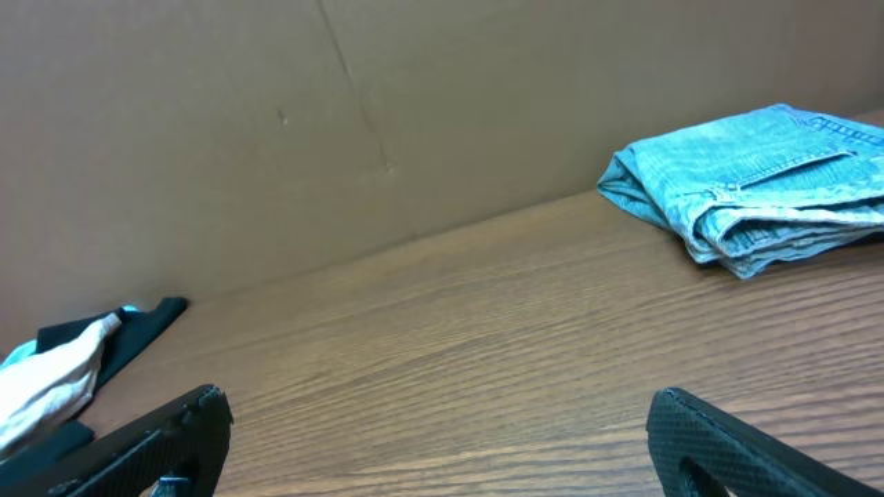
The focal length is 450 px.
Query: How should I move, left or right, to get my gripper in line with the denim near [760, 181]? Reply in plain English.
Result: Right for the denim near [760, 181].
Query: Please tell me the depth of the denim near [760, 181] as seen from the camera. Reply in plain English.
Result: 38.8 centimetres from the camera.
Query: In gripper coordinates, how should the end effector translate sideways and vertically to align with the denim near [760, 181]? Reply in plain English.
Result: You'd move 27.9 centimetres to the right and 3.8 centimetres down.
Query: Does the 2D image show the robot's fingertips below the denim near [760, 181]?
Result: Yes.
